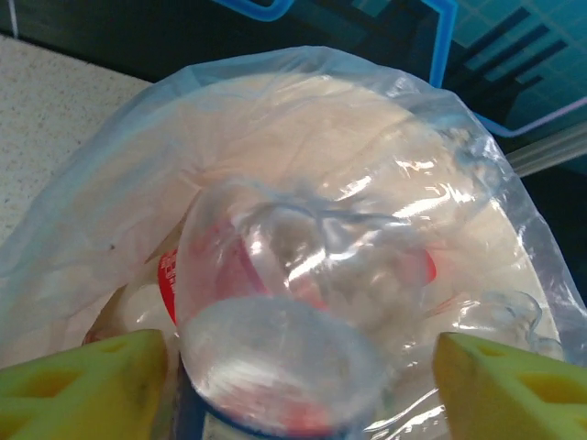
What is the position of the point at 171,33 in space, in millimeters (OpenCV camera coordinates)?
(-135, -205, 390)

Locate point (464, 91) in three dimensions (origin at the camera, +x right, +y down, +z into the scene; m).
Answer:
(0.243, -0.182, 0.502)

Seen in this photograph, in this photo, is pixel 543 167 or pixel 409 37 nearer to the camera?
pixel 409 37

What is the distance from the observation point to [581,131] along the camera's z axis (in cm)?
57.8

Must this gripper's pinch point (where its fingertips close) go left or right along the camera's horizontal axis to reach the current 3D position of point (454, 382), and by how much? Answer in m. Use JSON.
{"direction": "right", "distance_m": 0.036}

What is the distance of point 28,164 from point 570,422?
0.435 m

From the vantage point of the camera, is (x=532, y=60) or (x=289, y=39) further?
(x=532, y=60)

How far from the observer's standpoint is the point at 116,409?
0.070m

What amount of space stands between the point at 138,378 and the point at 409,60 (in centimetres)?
47.1

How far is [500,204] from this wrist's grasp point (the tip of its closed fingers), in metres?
0.155

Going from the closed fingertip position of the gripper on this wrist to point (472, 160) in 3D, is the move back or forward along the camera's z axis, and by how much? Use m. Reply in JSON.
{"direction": "forward", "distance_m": 0.092}

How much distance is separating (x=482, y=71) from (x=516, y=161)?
276 mm

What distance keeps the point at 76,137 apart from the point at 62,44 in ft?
0.365

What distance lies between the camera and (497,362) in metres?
0.071

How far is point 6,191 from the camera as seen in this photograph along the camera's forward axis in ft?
1.102

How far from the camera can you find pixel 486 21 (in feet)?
1.291

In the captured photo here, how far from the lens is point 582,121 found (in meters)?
0.573

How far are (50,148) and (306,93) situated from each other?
1.111 feet

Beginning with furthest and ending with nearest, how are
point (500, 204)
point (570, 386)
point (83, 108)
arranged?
point (83, 108) > point (500, 204) > point (570, 386)

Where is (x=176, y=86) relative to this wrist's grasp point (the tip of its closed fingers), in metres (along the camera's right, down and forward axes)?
(-0.044, -0.082, 0.035)

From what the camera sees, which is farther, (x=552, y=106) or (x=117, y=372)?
(x=552, y=106)

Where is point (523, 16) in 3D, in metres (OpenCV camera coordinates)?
(0.253, -0.224, 0.388)

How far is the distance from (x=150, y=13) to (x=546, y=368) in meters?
0.431

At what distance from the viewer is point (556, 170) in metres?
0.628

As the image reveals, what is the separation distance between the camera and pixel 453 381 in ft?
0.268

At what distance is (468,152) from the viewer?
0.184 metres

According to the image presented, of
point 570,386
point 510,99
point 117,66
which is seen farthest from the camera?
point 510,99
